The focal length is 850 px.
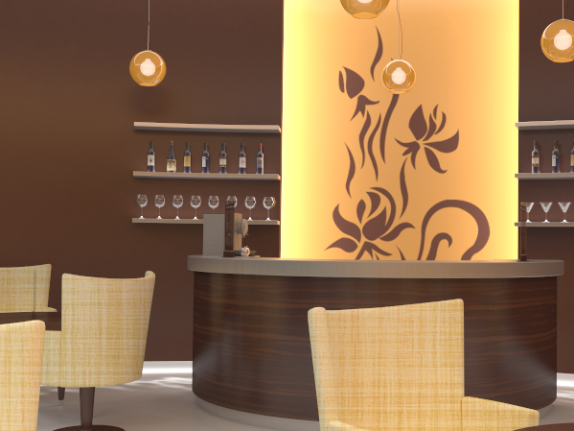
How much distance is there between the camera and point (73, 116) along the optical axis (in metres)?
7.85

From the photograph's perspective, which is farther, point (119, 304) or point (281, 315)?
point (281, 315)

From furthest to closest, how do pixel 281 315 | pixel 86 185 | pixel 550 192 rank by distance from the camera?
1. pixel 86 185
2. pixel 550 192
3. pixel 281 315

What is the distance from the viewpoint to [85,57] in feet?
25.9

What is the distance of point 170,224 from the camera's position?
800 centimetres

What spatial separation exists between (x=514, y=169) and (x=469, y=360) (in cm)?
336

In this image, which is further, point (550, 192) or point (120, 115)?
point (120, 115)

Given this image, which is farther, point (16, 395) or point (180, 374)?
point (180, 374)

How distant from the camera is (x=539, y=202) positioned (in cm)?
743

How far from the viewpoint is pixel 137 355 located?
5.29 m

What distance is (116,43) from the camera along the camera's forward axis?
26.1 feet

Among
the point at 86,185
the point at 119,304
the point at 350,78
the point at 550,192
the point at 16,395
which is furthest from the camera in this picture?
the point at 350,78

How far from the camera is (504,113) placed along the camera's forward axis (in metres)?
8.29

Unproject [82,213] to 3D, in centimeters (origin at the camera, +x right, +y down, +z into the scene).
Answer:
(-185, -2, 785)

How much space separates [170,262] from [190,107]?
1458 millimetres

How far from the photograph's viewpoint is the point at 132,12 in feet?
26.3

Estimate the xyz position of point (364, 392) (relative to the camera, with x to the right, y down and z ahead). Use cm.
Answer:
(27, 61, 293)

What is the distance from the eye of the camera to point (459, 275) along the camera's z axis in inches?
209

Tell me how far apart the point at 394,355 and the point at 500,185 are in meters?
5.60

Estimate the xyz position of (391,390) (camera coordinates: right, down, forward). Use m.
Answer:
(0.37, 0.62, 2.98)

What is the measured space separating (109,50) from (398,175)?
3032 mm

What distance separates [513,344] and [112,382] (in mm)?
2572

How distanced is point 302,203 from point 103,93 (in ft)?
7.42
